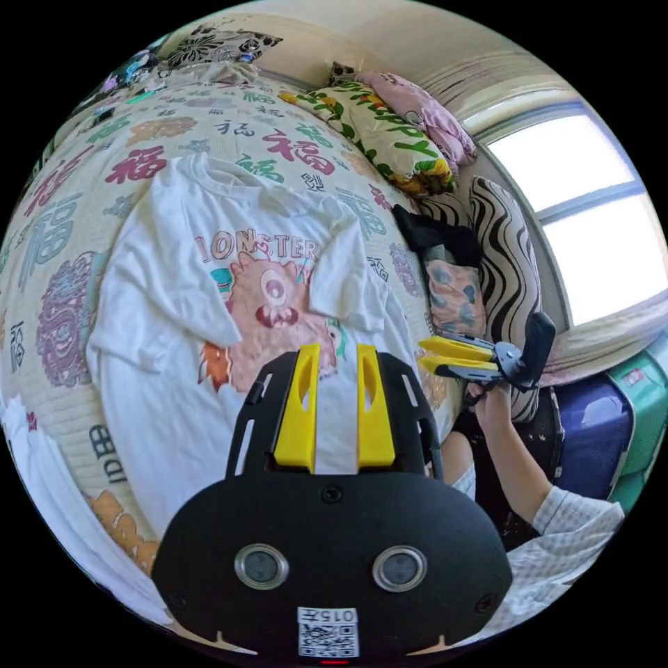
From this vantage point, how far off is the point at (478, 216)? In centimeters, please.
Its depth is about 60.3 centimeters.
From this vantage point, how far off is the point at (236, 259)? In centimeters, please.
Its depth is about 23.8 centimeters.
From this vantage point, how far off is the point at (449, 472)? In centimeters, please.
Its depth is about 41.0 centimeters.
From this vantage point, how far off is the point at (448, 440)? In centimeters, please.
Its depth is about 48.4 centimeters.
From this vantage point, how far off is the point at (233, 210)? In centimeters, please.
Its depth is about 24.2 centimeters.
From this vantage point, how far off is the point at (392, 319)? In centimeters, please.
Its depth is about 41.7 centimeters.
